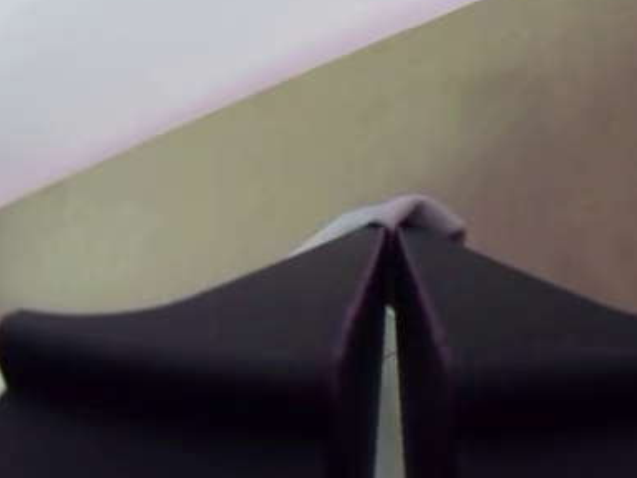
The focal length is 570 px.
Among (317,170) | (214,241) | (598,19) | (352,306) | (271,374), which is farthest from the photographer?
(214,241)

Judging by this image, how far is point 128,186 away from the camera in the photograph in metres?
0.310

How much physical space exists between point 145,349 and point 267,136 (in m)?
0.214

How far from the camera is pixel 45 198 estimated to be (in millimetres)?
373

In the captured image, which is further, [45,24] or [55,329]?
[45,24]

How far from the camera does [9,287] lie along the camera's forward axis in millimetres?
380

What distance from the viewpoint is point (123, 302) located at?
287 mm

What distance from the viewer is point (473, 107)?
19.2cm

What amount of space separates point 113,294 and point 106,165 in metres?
0.085

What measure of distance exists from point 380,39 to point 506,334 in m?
0.207

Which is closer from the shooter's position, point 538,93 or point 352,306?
point 352,306

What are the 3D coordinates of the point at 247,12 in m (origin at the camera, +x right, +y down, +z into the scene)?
(-0.033, -0.100, 0.240)

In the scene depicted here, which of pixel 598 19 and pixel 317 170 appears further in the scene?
pixel 317 170

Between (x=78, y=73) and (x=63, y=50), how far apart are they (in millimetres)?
19

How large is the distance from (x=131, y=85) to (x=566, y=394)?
0.293 metres

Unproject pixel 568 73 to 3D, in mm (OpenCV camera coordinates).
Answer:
(83, -53, 172)

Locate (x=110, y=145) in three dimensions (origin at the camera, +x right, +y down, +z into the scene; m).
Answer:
(-0.129, -0.052, 0.333)

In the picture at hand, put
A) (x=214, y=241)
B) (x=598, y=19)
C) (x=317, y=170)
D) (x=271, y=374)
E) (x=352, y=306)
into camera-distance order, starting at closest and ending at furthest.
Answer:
(x=271, y=374) < (x=352, y=306) < (x=598, y=19) < (x=317, y=170) < (x=214, y=241)

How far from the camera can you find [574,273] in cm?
15.9

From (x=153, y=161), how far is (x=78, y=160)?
3.55 inches

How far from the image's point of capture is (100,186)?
329 millimetres

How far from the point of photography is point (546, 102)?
17.5 centimetres

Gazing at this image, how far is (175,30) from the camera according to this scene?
0.252 metres
